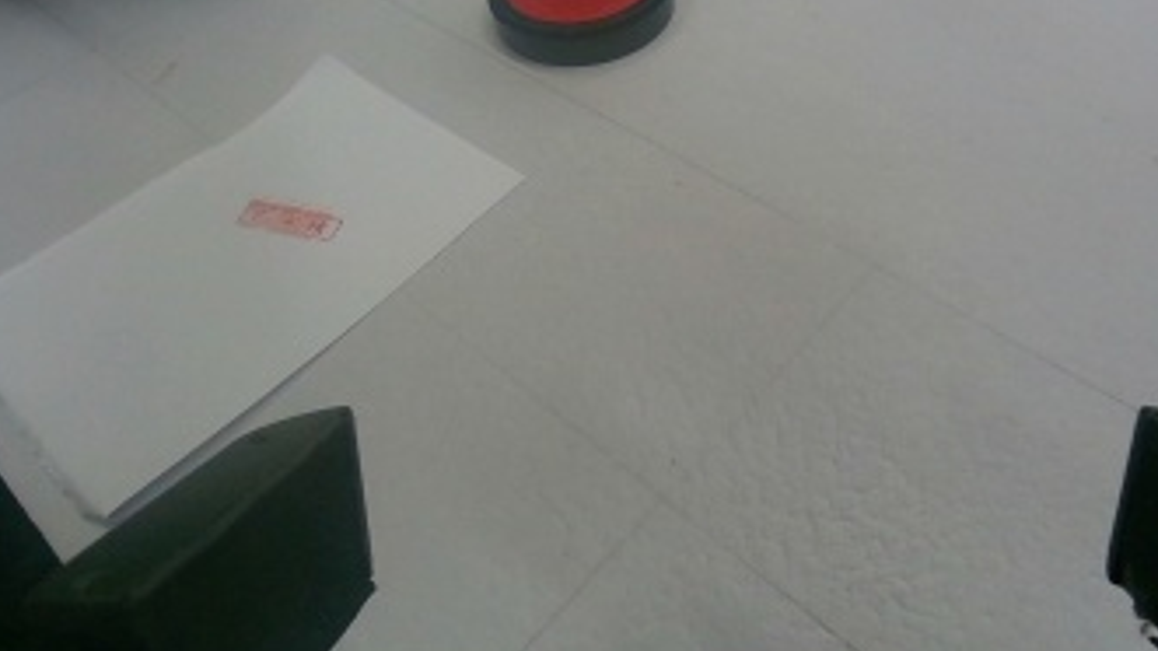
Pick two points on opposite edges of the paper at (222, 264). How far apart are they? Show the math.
True size ≈ 14.8 cm
Opposite edges: (20, 419), (418, 116)
Apparent size = √((418 - 20)² + (419 - 116)²) = 500 px
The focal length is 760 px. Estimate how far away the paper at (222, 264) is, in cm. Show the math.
Depth = focal length · true size / apparent size = 760 · 14.8 / 500 = 22.5 cm
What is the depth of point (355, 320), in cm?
21.9
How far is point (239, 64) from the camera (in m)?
0.29
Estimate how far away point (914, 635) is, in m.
0.16
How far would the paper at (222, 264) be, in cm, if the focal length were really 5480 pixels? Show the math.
Depth = focal length · true size / apparent size = 5480 · 14.8 / 500 = 162.2 cm
